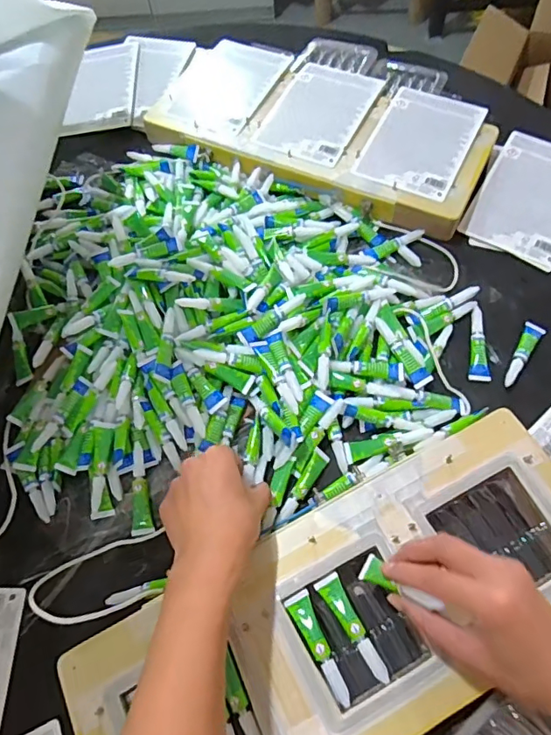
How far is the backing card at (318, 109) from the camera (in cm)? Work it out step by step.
Edges: (252, 142), (384, 81)
Physical span ≈ 18.8 cm
Span in the image = √((384 - 252)² + (142 - 81)²) = 145 px
Focal length ≈ 510 px
Depth = focal length × physical span / span in the image = 510 × 18.8 / 145 = 66.1 cm
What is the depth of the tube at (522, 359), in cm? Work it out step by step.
Edges: (537, 325), (505, 388)
Physical span ≈ 7.2 cm
Span in the image = √((537 - 505)² + (388 - 325)²) = 71 px
Depth = focal length × physical span / span in the image = 510 × 7.2 / 71 = 51.7 cm
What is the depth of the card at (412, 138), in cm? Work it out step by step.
Edges: (443, 96), (397, 191)
Physical span ≈ 12.9 cm
Span in the image = √((443 - 397)² + (191 - 96)²) = 106 px
Depth = focal length × physical span / span in the image = 510 × 12.9 / 106 = 62.1 cm
